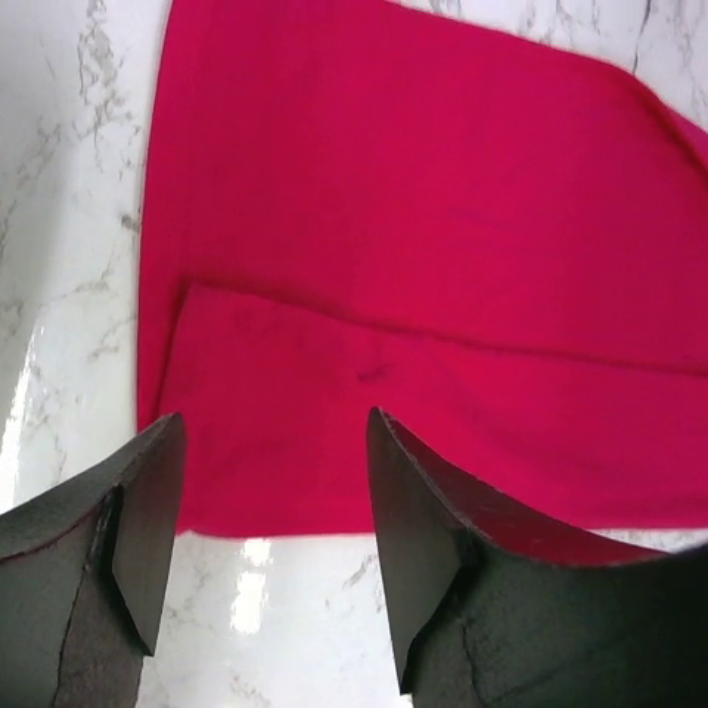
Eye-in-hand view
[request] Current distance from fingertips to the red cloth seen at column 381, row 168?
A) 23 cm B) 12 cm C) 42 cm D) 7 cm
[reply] A
